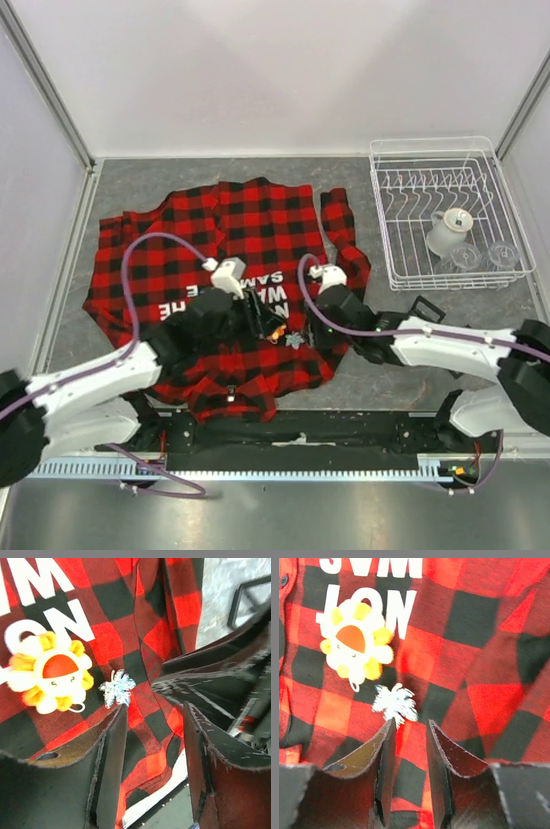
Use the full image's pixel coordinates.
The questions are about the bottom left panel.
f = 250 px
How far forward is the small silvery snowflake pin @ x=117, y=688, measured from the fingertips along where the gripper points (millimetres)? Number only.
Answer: 70
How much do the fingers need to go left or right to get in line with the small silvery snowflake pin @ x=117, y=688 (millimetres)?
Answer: 38 left
